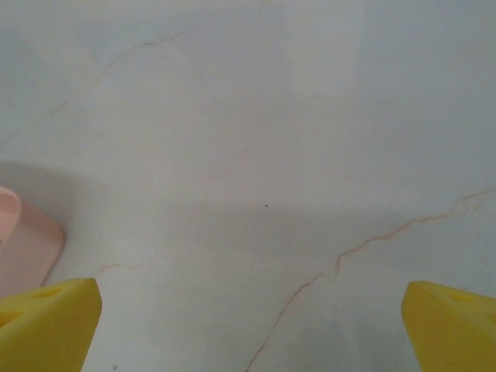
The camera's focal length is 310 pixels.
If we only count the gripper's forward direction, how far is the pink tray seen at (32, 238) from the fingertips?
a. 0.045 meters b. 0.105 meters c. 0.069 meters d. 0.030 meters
c
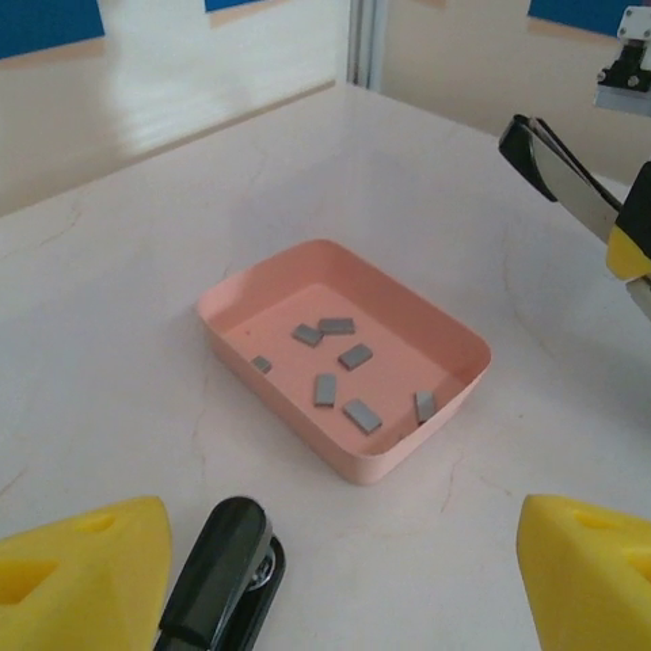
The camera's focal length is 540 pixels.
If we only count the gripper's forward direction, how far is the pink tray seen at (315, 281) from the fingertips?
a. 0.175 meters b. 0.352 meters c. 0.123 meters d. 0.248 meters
b
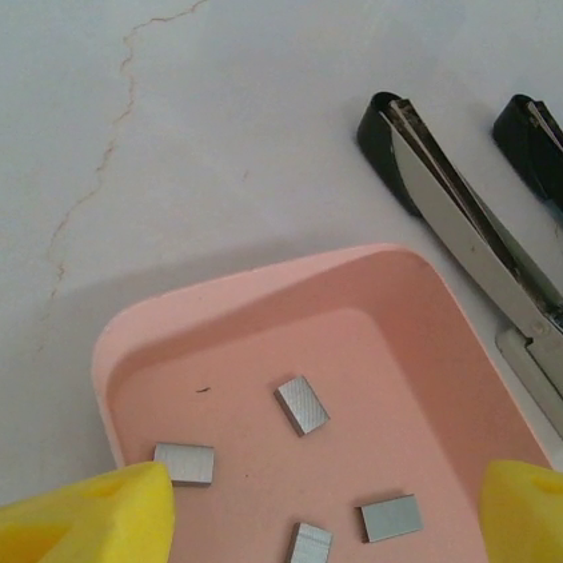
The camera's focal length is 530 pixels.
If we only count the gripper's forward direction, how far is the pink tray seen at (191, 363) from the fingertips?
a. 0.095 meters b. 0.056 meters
a
